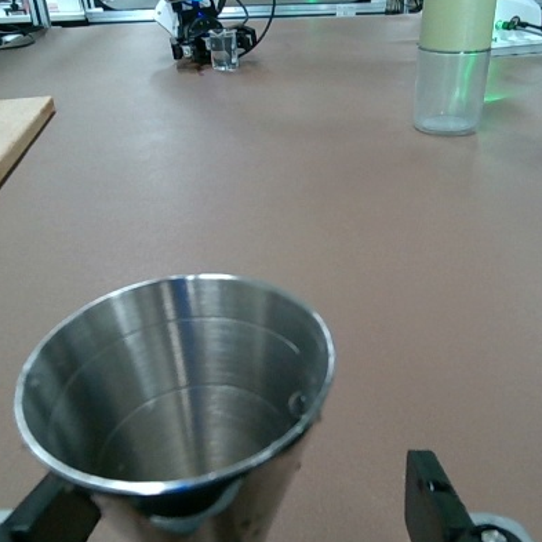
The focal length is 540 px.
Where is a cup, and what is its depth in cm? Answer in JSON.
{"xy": [222, 39], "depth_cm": 89.8}
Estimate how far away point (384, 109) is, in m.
0.66
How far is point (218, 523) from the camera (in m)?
0.11
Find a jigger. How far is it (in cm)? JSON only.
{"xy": [174, 397], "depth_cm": 15.5}
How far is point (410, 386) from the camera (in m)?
0.24
